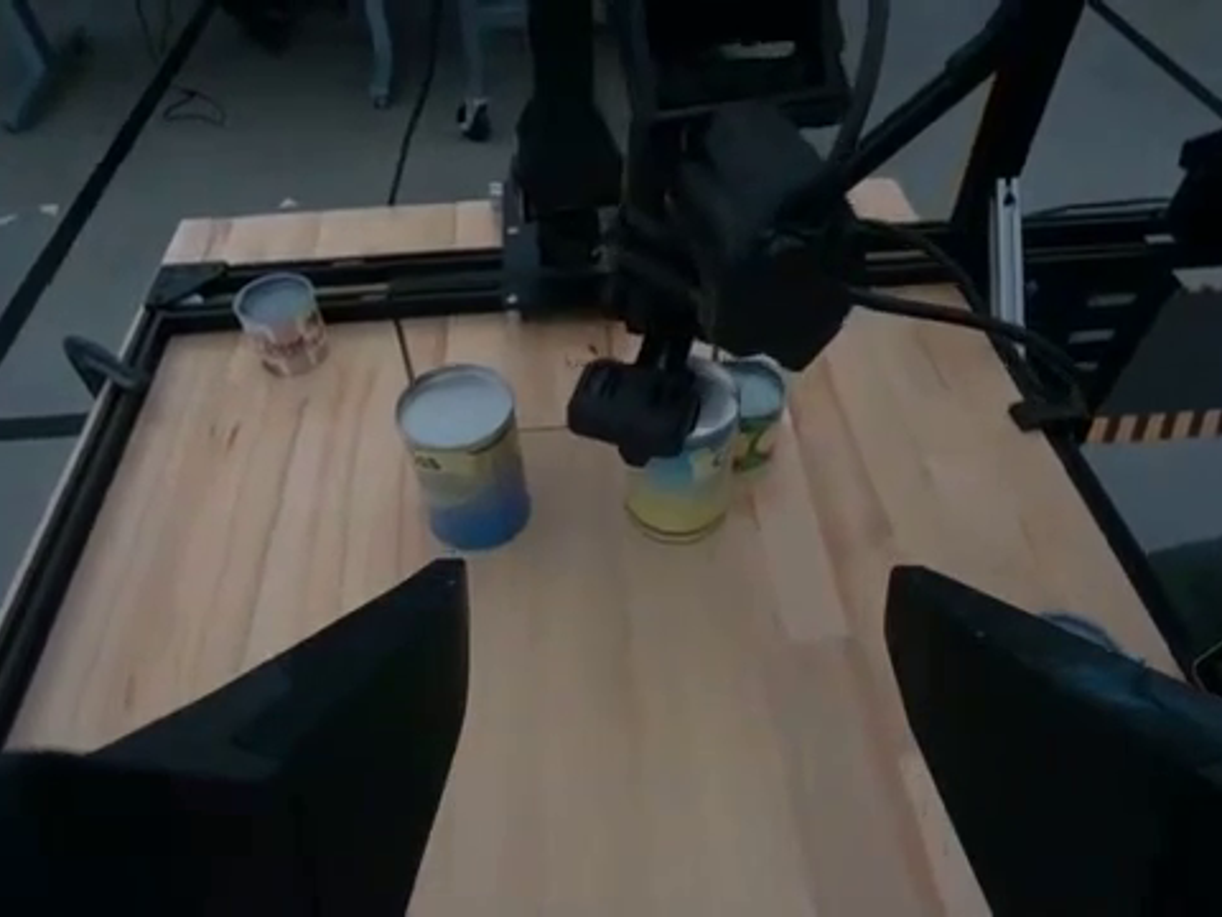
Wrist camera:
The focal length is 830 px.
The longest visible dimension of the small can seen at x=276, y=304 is 8.4 cm.
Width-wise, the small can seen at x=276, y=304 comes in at 5.7 cm.
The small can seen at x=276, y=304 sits 68.6 cm from the camera.
